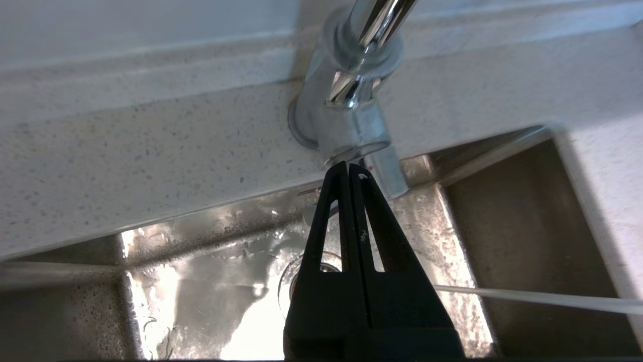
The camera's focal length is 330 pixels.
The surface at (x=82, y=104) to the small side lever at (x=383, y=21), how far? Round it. 8 inches
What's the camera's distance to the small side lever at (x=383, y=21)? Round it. 5 inches
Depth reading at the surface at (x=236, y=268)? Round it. 17 inches
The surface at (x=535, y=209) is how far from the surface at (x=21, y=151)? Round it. 19 inches
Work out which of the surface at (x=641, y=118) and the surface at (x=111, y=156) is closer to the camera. the surface at (x=111, y=156)
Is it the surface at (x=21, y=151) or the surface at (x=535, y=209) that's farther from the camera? the surface at (x=535, y=209)
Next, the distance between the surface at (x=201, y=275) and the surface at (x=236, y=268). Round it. 2 inches
